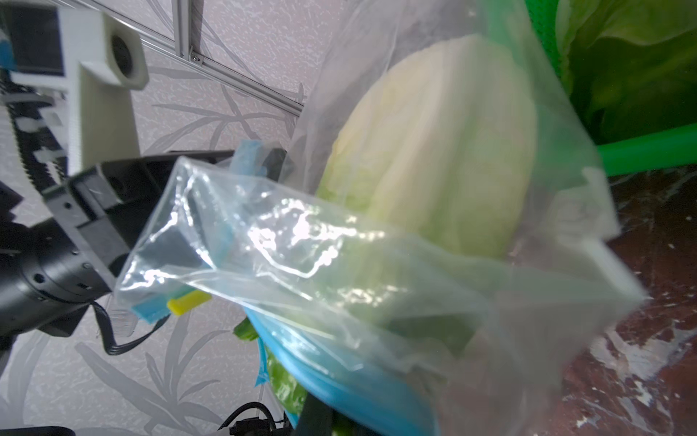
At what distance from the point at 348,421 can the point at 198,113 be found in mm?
809

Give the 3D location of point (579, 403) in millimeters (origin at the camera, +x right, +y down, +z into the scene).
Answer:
(181, 129, 184)

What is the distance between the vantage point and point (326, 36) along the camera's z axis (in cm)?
55.7

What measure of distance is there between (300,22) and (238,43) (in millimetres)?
188

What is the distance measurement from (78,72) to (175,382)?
766mm

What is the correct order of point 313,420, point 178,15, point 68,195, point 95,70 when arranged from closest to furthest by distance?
point 313,420
point 68,195
point 95,70
point 178,15

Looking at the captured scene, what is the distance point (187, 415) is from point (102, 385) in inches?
8.39

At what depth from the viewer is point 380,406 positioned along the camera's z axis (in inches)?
2.50

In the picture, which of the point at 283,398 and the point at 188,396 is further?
the point at 188,396

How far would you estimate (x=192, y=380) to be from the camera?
0.666 meters

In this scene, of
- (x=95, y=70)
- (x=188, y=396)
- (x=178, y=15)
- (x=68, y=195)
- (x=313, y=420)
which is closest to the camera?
(x=313, y=420)

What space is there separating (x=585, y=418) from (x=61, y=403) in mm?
910

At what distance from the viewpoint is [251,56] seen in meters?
0.647

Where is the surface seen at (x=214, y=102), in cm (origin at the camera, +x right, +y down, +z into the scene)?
(-36.5, -31.7, 70.8)

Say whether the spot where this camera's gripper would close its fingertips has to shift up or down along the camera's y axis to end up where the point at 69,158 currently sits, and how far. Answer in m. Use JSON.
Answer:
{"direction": "up", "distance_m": 0.081}

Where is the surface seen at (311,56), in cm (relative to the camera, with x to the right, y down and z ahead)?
(-7.4, -38.6, 61.8)

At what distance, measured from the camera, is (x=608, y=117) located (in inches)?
5.68

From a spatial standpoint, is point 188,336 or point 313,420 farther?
point 188,336

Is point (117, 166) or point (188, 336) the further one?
point (188, 336)

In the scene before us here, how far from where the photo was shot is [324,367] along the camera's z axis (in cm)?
6.5

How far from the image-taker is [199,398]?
2.212 ft

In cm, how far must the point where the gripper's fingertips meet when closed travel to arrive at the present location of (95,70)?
18.5

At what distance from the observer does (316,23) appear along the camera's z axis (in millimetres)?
530

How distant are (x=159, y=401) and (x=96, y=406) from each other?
123 mm

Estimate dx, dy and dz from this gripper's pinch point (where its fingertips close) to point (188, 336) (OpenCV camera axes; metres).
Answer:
(-0.414, 0.243, 0.568)

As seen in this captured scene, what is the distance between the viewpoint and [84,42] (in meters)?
0.125

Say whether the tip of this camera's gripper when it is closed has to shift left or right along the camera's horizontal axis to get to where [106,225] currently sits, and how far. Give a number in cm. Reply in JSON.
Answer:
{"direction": "left", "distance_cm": 11.2}
